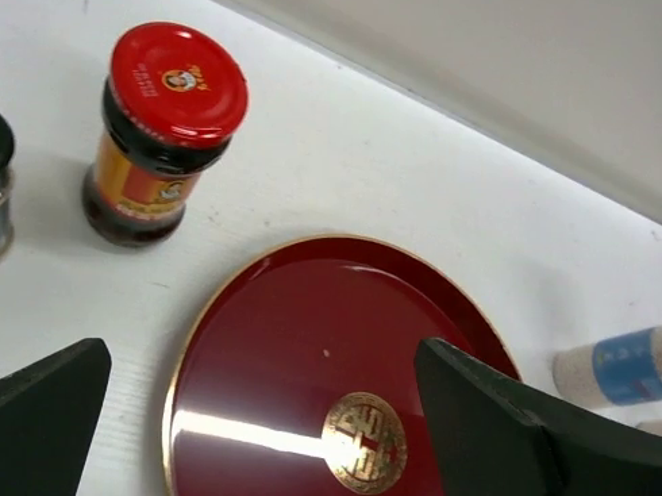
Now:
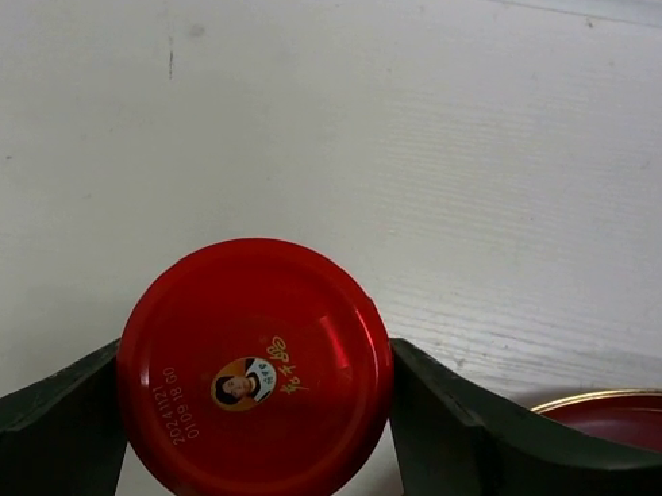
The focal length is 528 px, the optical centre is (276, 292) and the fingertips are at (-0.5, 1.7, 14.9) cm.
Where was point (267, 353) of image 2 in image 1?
[190, 71]
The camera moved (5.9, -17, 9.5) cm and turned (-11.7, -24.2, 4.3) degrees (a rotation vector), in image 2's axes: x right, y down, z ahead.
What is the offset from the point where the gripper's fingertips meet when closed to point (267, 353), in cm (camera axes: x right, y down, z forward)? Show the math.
Match in image 1: (190, 71)
Lens distortion: small
Without the rotation = (190, 71) rotated by (11.7, 24.2, -4.3) degrees = (397, -76)
Parallax in y = -76 - 353 = -429 px
Pixels from centre = -76 - 292 = -368 px
Depth = (focal length × move down - pixels from centre × move ahead) / parallax = (528 × (-17) - (-368) × 9.5) / (-429) = (-8976 - (-3496)) / (-429) = -5480 / (-429) = 12.8 cm
Right of the camera = (x - centre x) × depth / focal length = (267 - 276) × 12.8 / 528 = -0.2 cm
Down from the camera = (y - centre y) × depth / focal length = (353 - 292) × 12.8 / 528 = 1.5 cm
From the fingertips = (right, down, depth) - fingertips = (-0.2, 1.5, 12.8) - (-0.5, 1.7, 14.9) = (0.3, -0.2, -2.1) cm
Between the fingers? maybe
